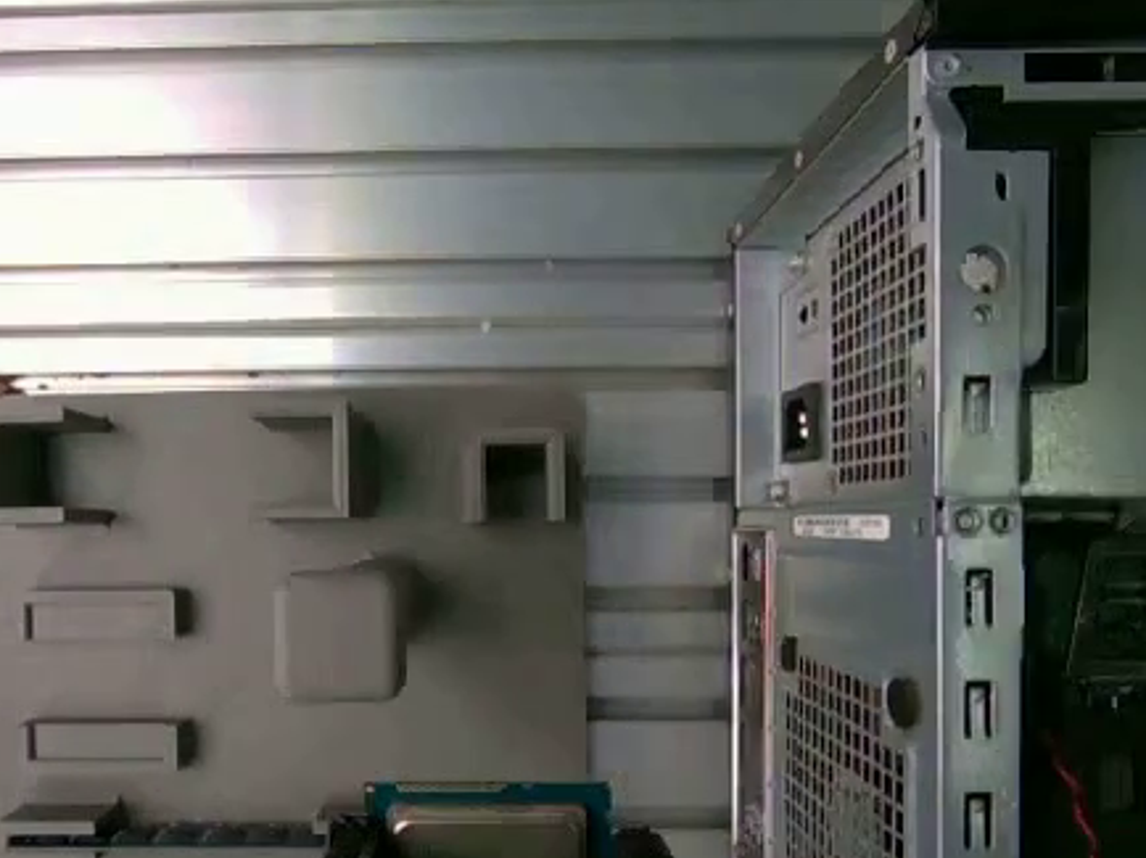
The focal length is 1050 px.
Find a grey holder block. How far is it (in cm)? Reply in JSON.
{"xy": [516, 465], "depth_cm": 36.3}
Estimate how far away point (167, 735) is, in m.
0.367
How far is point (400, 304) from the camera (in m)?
0.381
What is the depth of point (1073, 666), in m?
0.355
